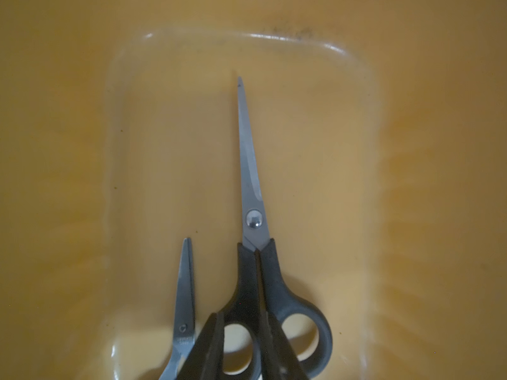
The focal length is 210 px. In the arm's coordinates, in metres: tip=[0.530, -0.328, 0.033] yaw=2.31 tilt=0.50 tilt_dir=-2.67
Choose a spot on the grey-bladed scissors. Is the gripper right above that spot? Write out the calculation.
Grey-bladed scissors: pixel (183, 335)
Going straight down, the gripper lands at: (247, 314)
Error right in the image ≈ -0.028 m
Error up in the image ≈ -0.010 m
Image right, in the arm's axes = (cos(yaw), sin(yaw)) = (cos(2.31), sin(2.31)) = (-0.674, 0.739)
Image up, in the arm's axes = (-sin(yaw), cos(yaw)) = (-0.739, -0.674)
Move = error right × image right + error up × image up = -0.028 × (-0.674, 0.739) + (-0.010) × (-0.739, -0.674) = (0.026, -0.014) m
Goal = tip + move = (0.530, -0.328) + (0.026, -0.014) = (0.556, -0.342) m
Length of the move = √(0.026² + (-0.014)²) = 0.030 m
Lined up (within 0.02 m)? 0.030 ≥ 0.02, so no
